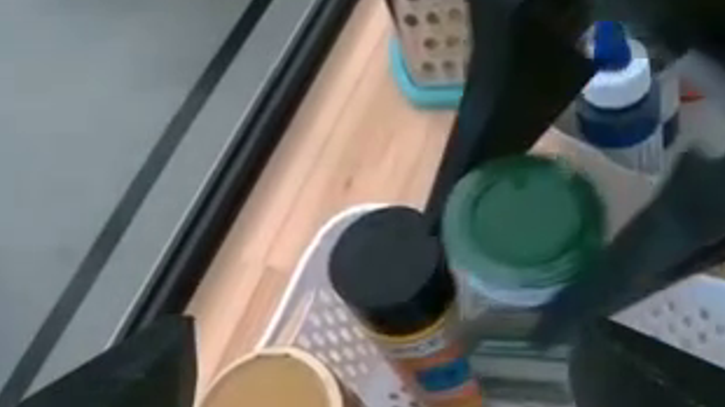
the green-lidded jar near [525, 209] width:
42 millimetres.
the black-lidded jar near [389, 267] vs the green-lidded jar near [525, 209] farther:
The black-lidded jar.
